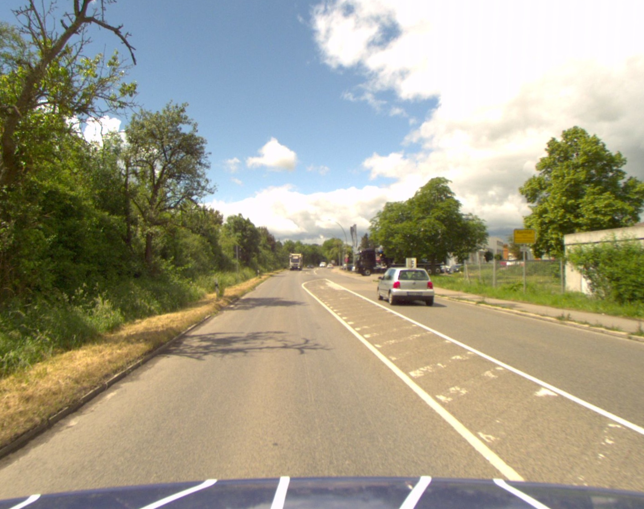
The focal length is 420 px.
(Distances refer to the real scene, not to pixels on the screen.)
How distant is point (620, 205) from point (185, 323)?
31.2 metres

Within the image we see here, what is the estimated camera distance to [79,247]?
1204 cm

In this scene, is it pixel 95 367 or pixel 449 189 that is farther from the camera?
pixel 449 189

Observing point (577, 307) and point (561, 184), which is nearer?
point (577, 307)

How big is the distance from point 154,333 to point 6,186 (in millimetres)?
4331

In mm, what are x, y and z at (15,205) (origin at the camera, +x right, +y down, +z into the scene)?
(-6397, -1020, 8148)

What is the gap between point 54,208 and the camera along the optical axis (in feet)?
36.7

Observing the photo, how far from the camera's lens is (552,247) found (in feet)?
116

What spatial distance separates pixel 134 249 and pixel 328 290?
1180 centimetres

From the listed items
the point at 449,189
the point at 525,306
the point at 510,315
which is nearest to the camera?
the point at 510,315

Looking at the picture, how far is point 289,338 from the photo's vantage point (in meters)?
9.33

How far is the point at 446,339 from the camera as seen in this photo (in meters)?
9.37

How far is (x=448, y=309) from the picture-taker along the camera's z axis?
15896 millimetres

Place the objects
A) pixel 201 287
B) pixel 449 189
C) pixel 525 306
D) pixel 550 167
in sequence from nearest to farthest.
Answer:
pixel 525 306, pixel 201 287, pixel 550 167, pixel 449 189

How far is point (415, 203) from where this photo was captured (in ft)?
154

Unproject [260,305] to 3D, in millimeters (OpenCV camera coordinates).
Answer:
(-2681, 2170, 17220)

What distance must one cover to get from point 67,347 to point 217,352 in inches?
120

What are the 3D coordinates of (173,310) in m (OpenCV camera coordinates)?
(-5.76, 2.15, 15.46)

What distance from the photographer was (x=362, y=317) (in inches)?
501

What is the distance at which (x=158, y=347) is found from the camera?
7.79 metres

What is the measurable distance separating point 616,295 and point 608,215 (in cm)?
2180

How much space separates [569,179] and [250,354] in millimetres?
32280
